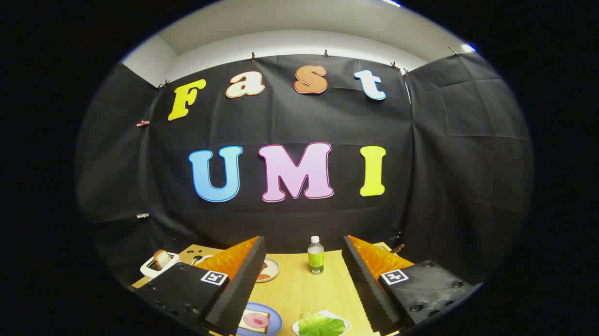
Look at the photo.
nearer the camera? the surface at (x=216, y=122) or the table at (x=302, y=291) The table at (x=302, y=291) is closer.
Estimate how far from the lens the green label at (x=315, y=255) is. Maybe 19 inches.
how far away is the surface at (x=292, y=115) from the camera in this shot The depth is 30 inches.
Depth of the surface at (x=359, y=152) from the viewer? 31 inches or so.
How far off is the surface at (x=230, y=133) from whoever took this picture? About 30 inches from the camera.
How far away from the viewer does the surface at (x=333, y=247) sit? 30 inches, roughly.
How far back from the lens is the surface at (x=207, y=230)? Somewhere near 29 inches.
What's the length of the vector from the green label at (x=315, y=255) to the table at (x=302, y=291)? approx 7 inches
